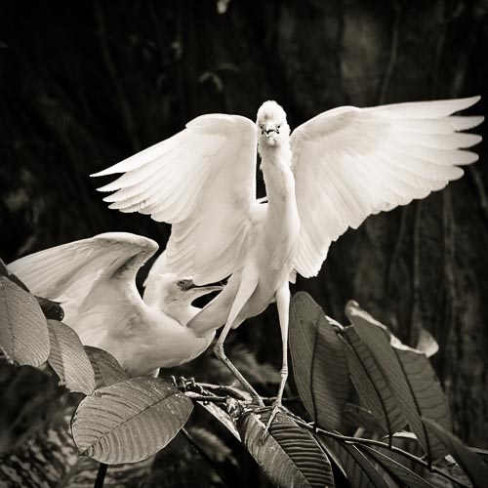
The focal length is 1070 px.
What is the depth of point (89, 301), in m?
2.971
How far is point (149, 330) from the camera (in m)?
3.065
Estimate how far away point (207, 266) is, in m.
2.806
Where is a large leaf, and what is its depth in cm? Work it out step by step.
Location: (406, 378)
Edges: (351, 302), (445, 454)
Size in the image = sqrt((445 - 351)^2 + (454 - 302)^2) = 179 px
Physical size: about 36.0 cm
Distance = focal length * physical size / size in the image = 1070 * 36.0 / 179 = 215.2 cm
